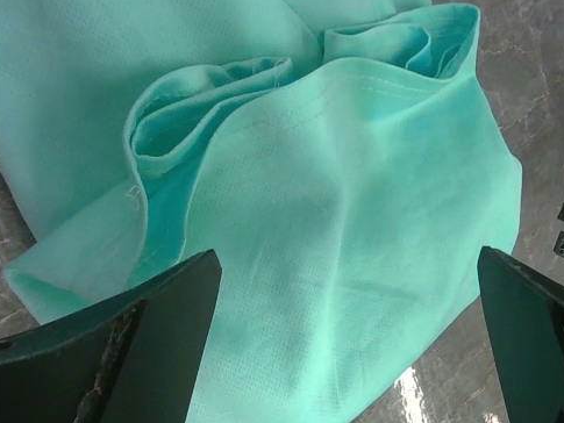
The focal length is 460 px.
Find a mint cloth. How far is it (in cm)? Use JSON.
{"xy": [250, 91], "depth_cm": 16.4}
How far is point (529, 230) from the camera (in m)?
0.333
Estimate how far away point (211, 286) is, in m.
0.141
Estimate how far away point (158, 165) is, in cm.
14.7
